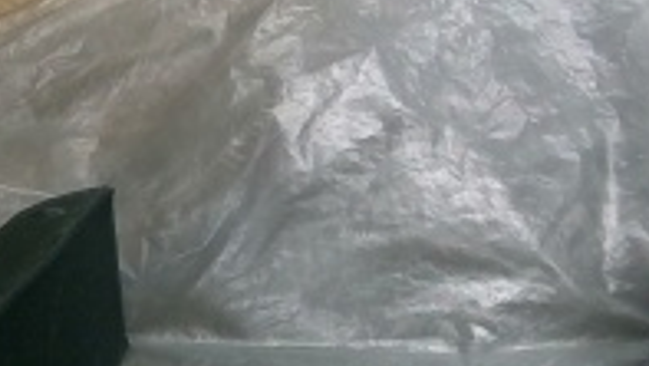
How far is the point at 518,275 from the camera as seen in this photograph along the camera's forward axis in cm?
10.7

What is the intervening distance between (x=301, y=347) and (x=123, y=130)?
0.048m

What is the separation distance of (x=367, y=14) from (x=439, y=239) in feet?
0.153

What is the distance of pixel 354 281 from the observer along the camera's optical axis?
0.353 ft

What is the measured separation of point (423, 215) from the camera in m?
0.112

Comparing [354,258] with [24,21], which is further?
[24,21]

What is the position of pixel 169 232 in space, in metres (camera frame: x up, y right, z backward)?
(-0.008, -0.024, -0.112)

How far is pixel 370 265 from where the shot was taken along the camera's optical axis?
0.356ft

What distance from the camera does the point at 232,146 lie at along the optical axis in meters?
0.119

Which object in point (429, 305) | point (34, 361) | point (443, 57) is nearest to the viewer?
point (34, 361)

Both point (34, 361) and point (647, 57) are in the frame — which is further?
point (647, 57)

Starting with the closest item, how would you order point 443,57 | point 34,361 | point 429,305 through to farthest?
1. point 34,361
2. point 429,305
3. point 443,57

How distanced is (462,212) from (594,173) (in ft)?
0.078

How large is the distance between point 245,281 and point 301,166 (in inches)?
0.84

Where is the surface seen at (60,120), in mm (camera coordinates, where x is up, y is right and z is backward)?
(11, -45, -123)

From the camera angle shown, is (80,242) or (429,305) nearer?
(80,242)

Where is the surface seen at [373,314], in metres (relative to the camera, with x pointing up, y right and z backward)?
(-0.020, 0.007, -0.106)

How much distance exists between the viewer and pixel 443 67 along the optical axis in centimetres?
12.6

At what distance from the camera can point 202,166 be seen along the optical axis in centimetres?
11.8

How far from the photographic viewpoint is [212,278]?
108 millimetres

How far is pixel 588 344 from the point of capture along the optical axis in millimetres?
99

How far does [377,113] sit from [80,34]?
0.186 feet

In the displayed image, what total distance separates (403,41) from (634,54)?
41 mm
